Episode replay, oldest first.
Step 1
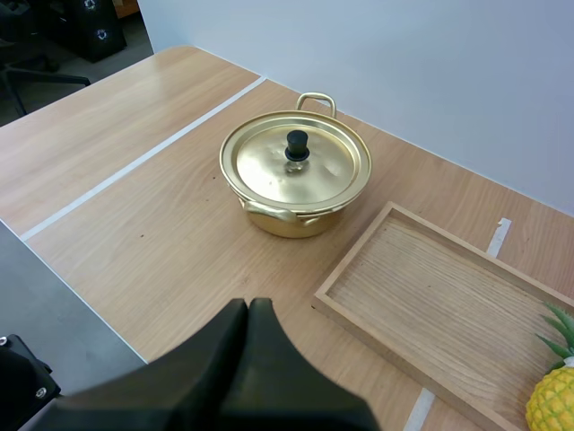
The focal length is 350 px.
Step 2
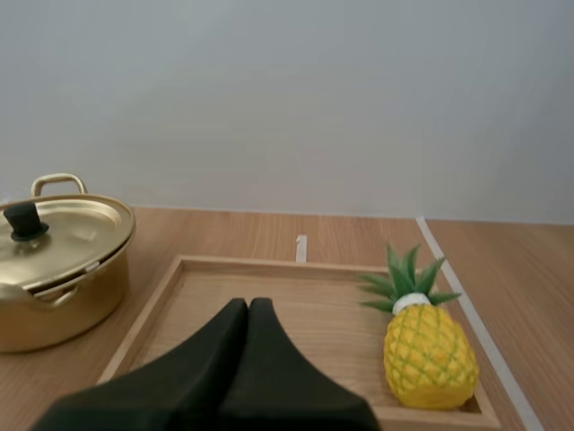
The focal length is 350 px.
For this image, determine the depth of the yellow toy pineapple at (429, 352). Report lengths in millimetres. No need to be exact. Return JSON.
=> {"answer_mm": 216}
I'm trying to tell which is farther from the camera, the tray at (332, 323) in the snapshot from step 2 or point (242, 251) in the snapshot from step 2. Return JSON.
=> {"answer": "point (242, 251) in the snapshot from step 2"}
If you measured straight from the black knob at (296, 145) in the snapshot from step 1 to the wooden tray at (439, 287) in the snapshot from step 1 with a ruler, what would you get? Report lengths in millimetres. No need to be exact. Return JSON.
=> {"answer_mm": 216}
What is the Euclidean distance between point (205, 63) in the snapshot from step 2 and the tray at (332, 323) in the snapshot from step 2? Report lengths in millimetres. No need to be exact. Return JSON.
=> {"answer_mm": 325}
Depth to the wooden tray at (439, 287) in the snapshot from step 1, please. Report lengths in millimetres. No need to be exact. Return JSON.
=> {"answer_mm": 369}
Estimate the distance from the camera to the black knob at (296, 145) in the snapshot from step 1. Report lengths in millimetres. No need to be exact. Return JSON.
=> {"answer_mm": 371}
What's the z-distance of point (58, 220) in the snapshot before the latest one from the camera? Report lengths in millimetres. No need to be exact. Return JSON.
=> {"answer_mm": 419}
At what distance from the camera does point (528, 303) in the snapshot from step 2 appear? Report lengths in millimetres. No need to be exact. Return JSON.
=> {"answer_mm": 342}
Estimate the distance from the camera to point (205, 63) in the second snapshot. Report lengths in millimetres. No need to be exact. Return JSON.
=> {"answer_mm": 409}
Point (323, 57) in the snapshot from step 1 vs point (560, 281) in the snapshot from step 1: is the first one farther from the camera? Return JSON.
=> {"answer": true}
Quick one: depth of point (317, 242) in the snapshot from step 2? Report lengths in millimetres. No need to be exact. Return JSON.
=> {"answer_mm": 436}
